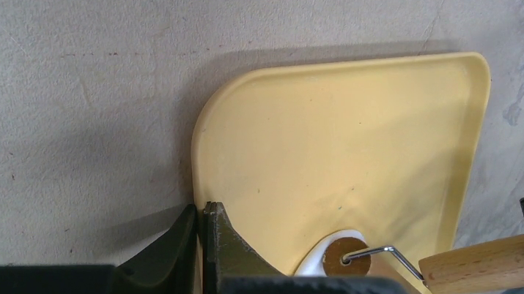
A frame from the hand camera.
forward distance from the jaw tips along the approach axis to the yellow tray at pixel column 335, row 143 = 0.044 m.
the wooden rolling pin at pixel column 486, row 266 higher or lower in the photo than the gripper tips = Lower.
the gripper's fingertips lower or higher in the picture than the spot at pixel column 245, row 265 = Higher.
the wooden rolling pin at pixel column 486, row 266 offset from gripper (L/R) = Right 0.149 m.
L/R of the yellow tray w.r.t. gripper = Right.
